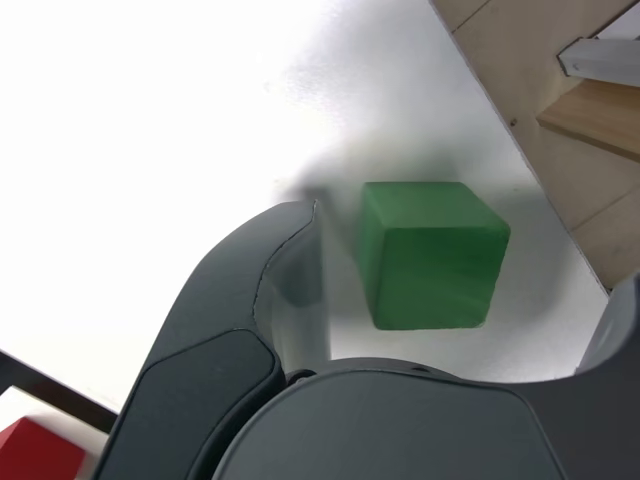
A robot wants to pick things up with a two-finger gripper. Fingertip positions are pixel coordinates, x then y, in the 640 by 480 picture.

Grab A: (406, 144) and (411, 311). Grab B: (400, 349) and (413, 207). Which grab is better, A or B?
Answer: A

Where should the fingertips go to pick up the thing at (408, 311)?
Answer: [[297, 231], [514, 262]]

